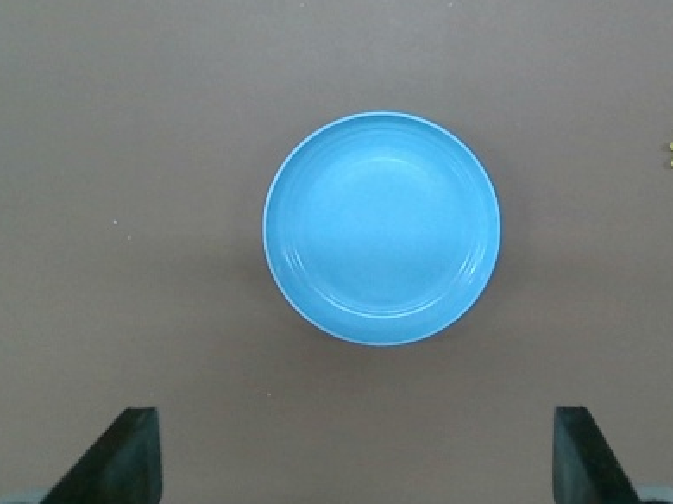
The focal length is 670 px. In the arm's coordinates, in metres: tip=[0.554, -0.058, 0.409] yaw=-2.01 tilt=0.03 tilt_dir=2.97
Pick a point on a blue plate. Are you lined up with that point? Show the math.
Blue plate: at (382, 206)
Where the gripper would land: (385, 186)
Offset right in the picture ~ -0.002 m
Offset up in the picture ~ -0.016 m
Picture right, in the arm's axes = (cos(yaw), sin(yaw)) = (cos(-2.01), sin(-2.01)) = (-0.425, -0.905)
Picture up, in the arm's axes = (-sin(yaw), cos(yaw)) = (0.905, -0.425)
Move = offset right * picture right + offset up * picture up = -0.002 * (-0.425, -0.905) + (-0.016) * (0.905, -0.425) = (-0.014, 0.009) m
Target = tip + move = (0.554, -0.058) + (-0.014, 0.009) = (0.540, -0.049) m
Length of the move = sqrt((-0.014)**2 + 0.009**2) = 0.017 m
Lined up (within 0.02 m)? 0.017 < 0.02, so yes
